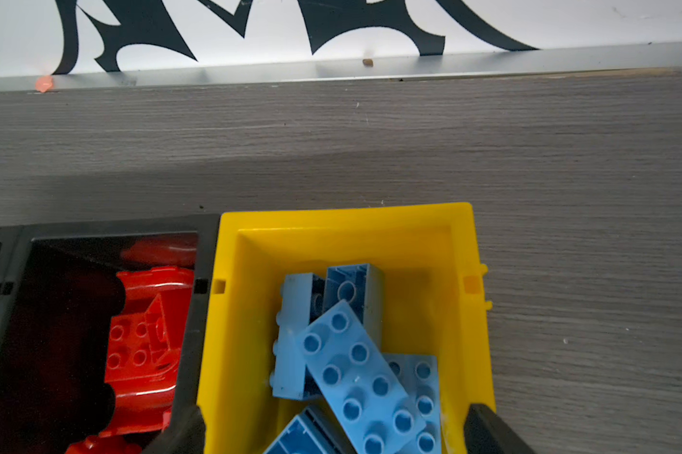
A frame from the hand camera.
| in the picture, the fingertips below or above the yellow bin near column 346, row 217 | below |
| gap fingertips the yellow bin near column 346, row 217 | 8 cm |
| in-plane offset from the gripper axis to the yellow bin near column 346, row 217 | 1 cm to the right / 3 cm up |
